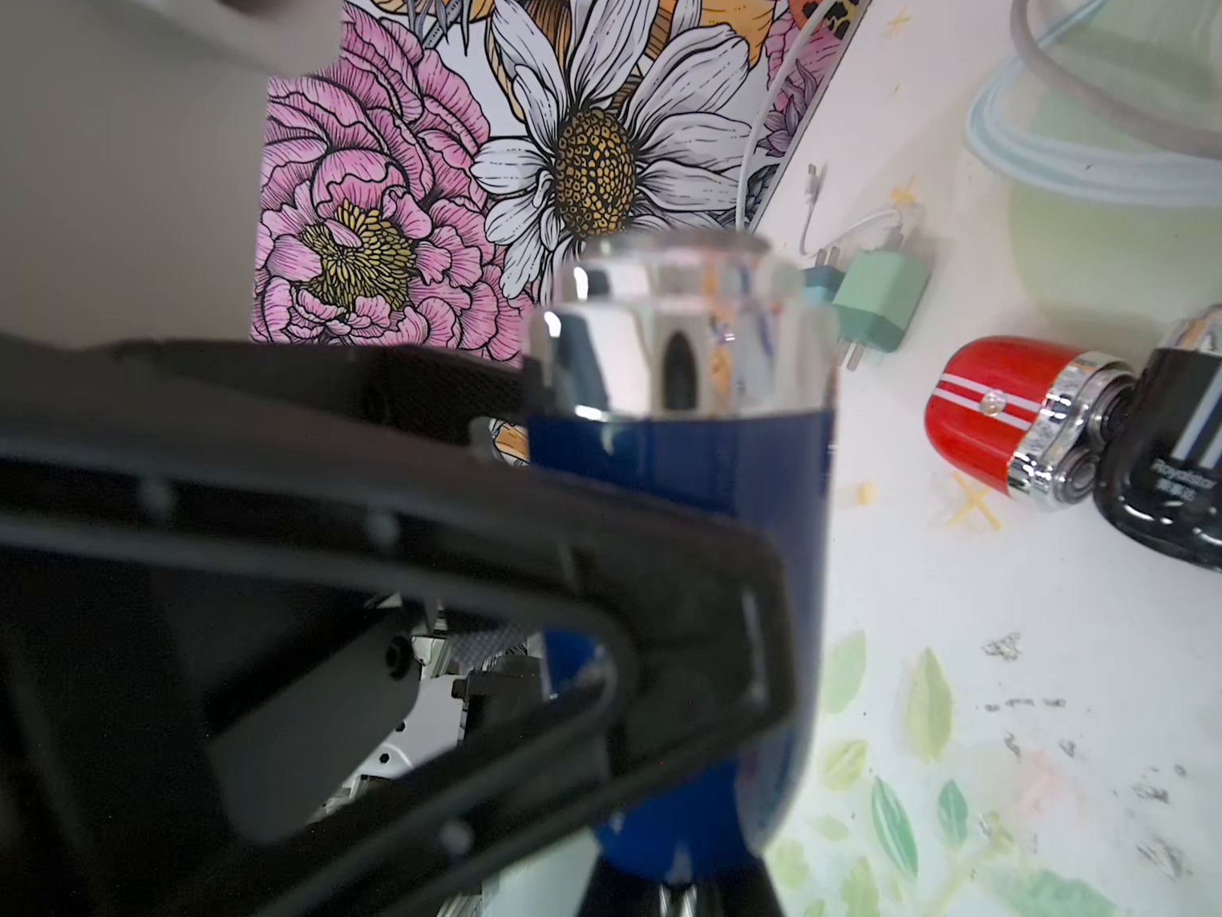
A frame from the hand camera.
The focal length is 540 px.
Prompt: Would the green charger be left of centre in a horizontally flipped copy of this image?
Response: yes

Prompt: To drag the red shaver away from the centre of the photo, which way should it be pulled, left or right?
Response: right

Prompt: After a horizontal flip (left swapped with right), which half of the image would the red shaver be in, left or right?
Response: left

